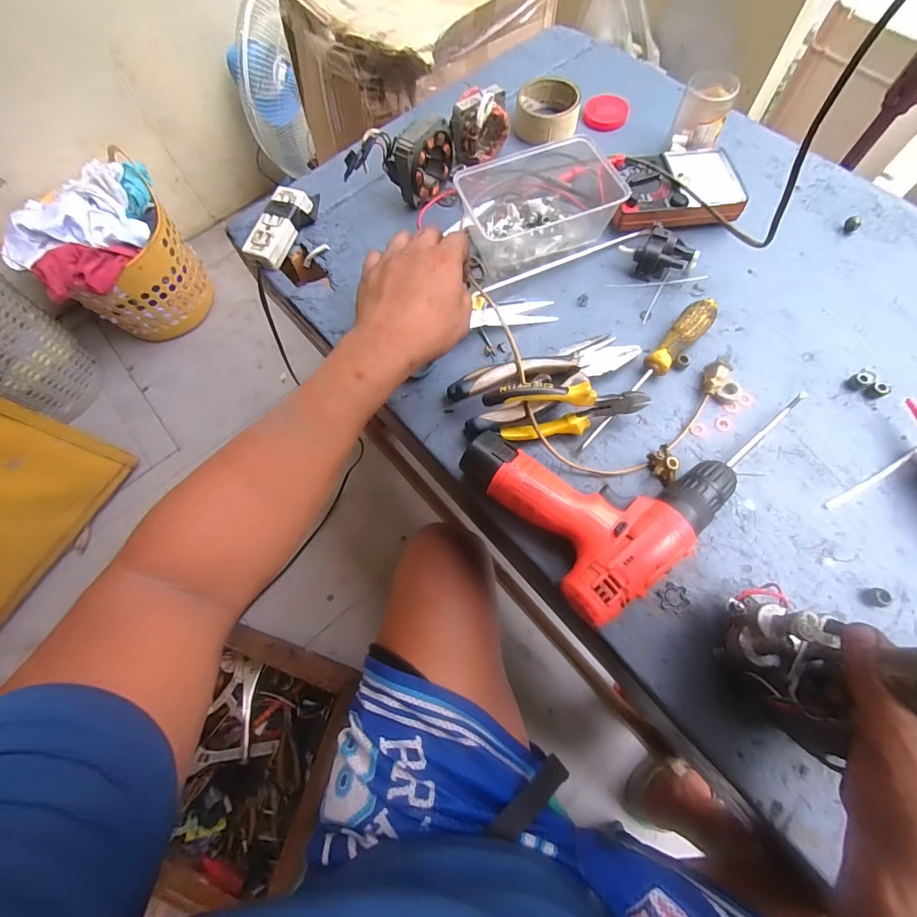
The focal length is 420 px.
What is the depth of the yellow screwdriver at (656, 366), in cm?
42.9
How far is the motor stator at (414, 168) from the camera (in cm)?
52.7
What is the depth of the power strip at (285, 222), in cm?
54.4
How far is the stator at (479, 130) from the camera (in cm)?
54.5
